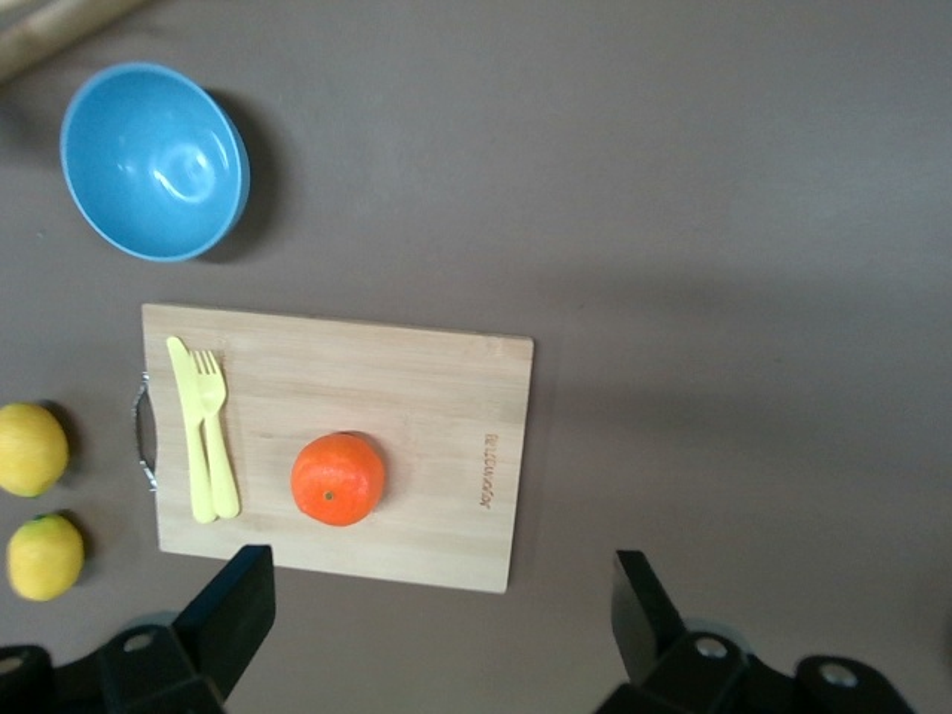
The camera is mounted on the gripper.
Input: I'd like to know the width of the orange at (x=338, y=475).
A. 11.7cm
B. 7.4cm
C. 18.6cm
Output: B
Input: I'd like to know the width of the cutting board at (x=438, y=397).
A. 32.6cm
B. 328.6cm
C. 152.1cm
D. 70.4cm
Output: A
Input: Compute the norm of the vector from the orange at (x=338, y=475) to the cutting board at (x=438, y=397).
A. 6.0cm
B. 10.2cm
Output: B
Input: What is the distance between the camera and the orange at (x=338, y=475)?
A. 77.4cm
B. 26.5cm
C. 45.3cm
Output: C
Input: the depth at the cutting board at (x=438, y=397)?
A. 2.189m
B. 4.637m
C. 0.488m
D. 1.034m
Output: C
